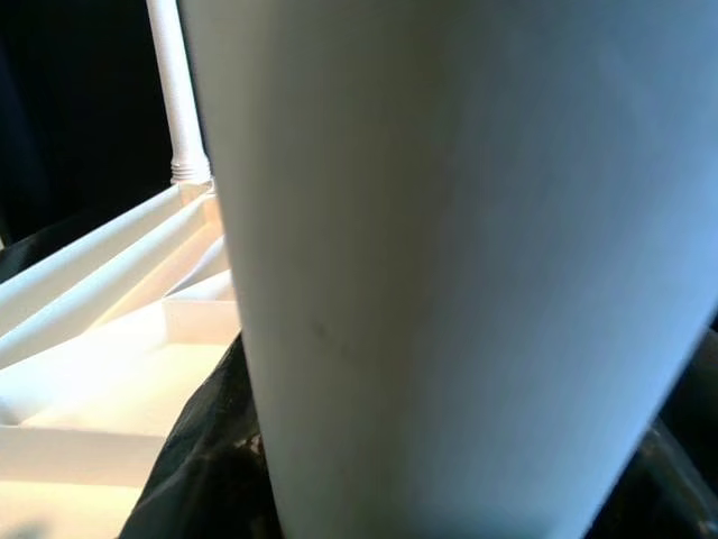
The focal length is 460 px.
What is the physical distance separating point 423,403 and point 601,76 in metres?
0.042

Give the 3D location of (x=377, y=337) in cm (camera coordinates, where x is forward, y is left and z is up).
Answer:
(5.4, -0.2, -0.9)

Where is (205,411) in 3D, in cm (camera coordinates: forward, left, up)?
(6.4, 2.2, -2.1)

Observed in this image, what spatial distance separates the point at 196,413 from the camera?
65 millimetres

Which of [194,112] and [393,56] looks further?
[194,112]

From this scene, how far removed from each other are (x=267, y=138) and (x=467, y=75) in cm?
2.3

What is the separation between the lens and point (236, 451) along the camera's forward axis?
6.1 centimetres

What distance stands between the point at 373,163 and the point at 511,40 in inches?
0.69

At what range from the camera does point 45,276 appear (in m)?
0.286

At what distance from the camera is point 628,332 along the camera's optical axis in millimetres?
56

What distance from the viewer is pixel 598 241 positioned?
5.0 centimetres

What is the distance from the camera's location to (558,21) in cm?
4.1

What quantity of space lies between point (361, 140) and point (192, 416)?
0.047 meters

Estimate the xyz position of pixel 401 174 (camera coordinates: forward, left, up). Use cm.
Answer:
(4.7, -0.4, 1.0)

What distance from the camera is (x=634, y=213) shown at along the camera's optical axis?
0.049m

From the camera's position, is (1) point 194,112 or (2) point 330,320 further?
(1) point 194,112

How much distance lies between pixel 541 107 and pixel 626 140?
10 millimetres

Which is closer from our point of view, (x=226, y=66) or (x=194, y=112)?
(x=226, y=66)

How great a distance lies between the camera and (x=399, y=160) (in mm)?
47

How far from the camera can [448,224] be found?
0.159 feet
